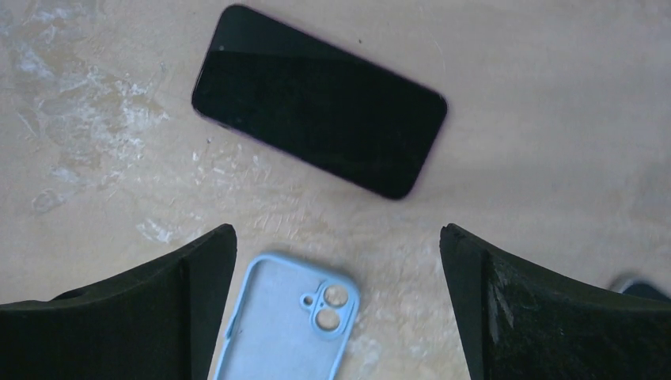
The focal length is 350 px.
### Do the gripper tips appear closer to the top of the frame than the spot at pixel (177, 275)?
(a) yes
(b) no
(a) yes

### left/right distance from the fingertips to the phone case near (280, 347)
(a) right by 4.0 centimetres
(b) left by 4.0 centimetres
(b) left by 4.0 centimetres

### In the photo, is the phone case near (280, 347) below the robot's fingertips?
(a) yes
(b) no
(a) yes

